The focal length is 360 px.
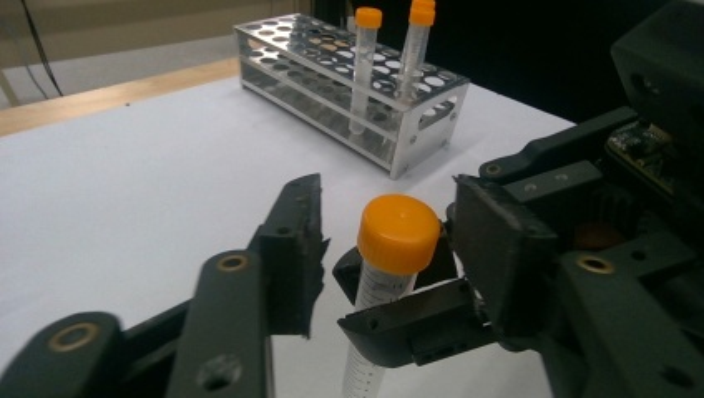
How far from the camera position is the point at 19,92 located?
1216mm

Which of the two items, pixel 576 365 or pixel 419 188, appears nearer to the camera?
pixel 576 365

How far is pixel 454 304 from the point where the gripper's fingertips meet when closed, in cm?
3.5

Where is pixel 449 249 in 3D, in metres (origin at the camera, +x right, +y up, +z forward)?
(0.034, -0.018, 0.128)

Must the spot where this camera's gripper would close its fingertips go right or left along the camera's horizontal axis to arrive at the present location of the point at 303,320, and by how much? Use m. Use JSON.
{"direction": "left", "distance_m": 0.021}

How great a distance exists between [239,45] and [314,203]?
379 mm

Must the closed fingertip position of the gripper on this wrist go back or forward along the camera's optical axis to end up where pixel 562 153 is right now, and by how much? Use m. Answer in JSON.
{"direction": "forward", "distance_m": 0.018}

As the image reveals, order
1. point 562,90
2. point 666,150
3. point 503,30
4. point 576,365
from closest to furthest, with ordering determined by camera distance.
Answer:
1. point 576,365
2. point 666,150
3. point 562,90
4. point 503,30

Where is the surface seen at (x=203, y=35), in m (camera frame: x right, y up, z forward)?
(-0.610, 0.674, 1.474)

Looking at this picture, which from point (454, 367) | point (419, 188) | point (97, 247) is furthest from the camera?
point (419, 188)

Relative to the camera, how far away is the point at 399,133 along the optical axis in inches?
11.95

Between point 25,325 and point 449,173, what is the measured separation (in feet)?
1.077

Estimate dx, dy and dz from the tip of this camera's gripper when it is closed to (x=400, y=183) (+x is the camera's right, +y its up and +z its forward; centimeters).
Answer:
(3.5, 1.6, 21.8)

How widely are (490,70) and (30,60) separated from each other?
1.448 m

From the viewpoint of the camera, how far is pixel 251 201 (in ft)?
0.968

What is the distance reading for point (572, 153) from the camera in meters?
0.130

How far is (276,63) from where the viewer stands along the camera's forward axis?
39.0cm

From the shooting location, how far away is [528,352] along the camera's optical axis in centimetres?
21.7

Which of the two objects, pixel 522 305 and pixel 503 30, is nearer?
pixel 522 305

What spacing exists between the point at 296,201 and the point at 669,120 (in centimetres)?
11.0

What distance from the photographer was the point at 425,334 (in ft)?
0.337

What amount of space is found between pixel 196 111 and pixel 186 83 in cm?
11.5

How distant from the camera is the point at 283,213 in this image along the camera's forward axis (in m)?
0.084

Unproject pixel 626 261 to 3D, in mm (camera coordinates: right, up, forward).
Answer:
(69, -16, 90)

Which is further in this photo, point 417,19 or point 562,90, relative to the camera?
point 562,90

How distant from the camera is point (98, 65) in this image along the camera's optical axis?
193.8 cm

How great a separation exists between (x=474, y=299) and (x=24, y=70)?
64.11 inches
